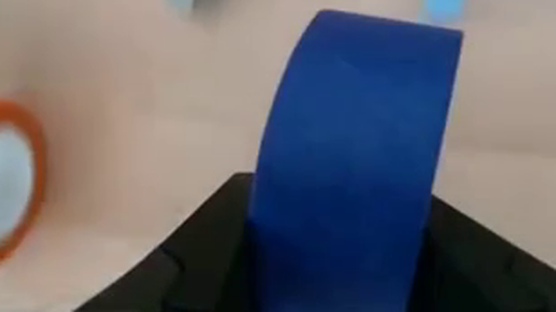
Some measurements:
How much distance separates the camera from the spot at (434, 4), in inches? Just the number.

7.4

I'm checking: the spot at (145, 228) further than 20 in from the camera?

no

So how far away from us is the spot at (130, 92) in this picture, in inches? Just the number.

9.1

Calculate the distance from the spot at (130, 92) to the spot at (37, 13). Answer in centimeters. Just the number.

5.3

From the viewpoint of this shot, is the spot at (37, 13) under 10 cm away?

no

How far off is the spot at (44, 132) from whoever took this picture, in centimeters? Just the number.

23.9

